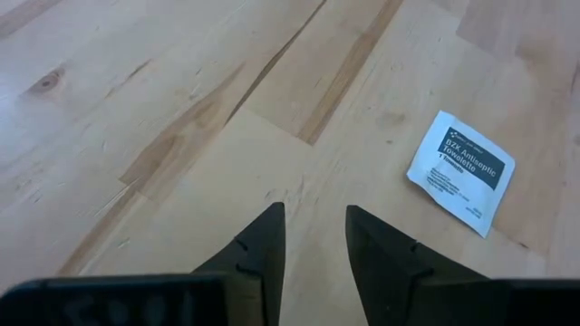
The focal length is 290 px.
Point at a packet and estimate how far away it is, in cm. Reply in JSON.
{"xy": [462, 167], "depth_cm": 15.9}
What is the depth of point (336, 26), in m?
0.187
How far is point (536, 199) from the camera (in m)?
0.160
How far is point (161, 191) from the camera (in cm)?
13.0
